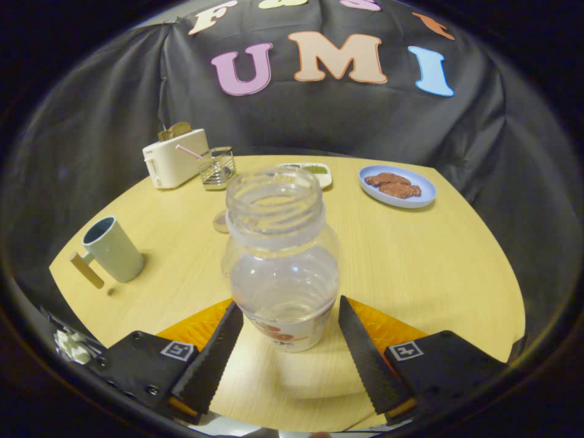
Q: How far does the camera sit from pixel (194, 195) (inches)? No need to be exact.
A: around 19 inches
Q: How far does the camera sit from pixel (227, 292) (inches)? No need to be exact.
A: around 9 inches
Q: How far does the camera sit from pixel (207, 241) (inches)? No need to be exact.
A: around 13 inches
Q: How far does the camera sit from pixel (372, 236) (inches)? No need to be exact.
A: around 12 inches
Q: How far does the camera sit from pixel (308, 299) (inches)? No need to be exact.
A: around 4 inches
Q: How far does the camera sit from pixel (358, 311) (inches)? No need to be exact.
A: around 5 inches
